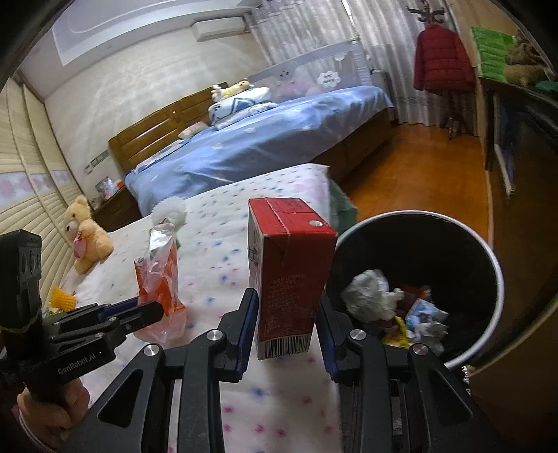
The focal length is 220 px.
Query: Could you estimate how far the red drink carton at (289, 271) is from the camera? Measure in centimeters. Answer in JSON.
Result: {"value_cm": 8.9}
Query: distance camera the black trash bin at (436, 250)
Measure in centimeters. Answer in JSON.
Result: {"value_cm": 23.9}
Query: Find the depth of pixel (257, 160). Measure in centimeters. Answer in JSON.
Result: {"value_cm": 72.9}
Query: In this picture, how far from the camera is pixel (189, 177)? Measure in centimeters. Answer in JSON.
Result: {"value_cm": 61.7}
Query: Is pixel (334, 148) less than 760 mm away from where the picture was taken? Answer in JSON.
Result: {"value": false}
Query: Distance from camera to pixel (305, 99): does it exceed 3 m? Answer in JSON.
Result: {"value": false}
